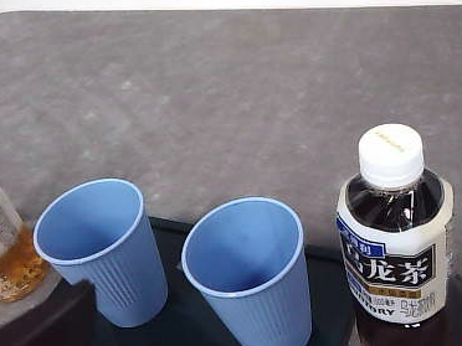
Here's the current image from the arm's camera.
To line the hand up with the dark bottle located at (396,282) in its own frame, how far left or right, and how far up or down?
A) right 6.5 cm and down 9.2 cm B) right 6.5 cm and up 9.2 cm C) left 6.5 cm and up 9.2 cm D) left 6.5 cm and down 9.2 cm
A
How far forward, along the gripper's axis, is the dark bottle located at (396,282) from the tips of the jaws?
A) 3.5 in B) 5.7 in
B
